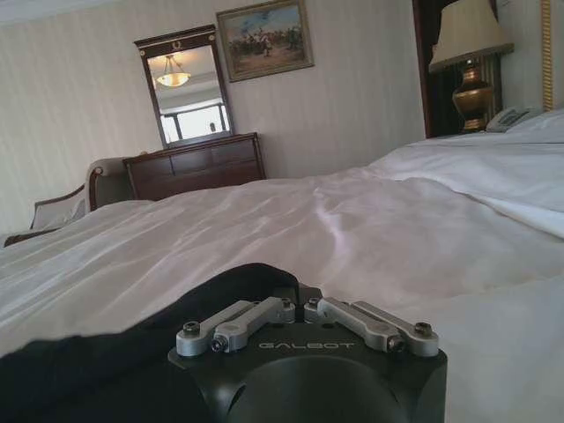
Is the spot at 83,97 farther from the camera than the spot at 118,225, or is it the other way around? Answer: The spot at 83,97
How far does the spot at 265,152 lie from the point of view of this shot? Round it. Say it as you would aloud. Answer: Eleven feet
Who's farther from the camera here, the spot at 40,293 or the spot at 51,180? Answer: The spot at 51,180
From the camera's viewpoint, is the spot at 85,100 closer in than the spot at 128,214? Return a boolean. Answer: False
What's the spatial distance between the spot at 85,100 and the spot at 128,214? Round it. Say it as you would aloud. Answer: Nine feet
